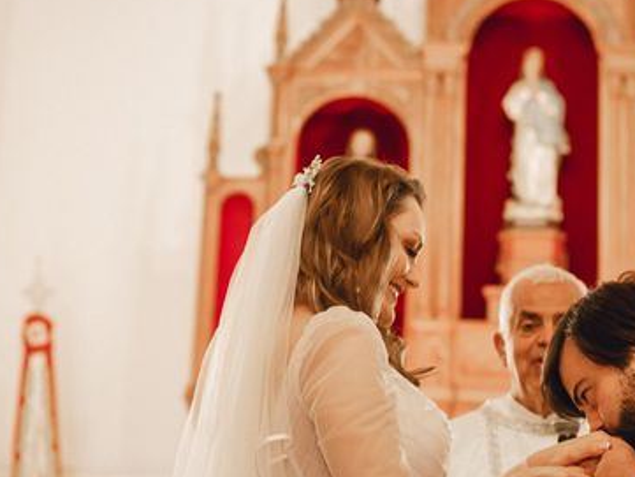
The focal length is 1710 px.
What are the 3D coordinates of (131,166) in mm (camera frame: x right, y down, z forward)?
(-1034, -401, 9566)

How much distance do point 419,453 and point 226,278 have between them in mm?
5455

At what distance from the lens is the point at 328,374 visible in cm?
336

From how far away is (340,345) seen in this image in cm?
338

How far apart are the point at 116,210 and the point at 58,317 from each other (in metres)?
0.68

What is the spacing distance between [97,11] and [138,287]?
5.47 ft

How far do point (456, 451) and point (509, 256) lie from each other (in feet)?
11.8

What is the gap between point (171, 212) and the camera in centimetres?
948

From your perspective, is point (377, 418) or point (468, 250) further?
point (468, 250)

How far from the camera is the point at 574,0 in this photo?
30.1ft

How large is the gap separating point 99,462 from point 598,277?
2.80 metres

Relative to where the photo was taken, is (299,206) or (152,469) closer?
(299,206)

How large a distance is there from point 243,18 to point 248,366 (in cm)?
635

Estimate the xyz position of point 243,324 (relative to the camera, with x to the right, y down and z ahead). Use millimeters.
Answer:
(-157, 184, 3667)

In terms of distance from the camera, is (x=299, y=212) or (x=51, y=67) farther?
(x=51, y=67)

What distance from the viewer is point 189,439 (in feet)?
12.5

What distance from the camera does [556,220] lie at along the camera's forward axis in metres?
8.86

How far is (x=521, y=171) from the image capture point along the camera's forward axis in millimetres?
8918

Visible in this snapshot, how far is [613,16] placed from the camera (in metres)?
9.11

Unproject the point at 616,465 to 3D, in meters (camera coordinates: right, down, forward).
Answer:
(0.59, 0.45, 3.37)

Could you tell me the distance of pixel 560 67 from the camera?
9433mm
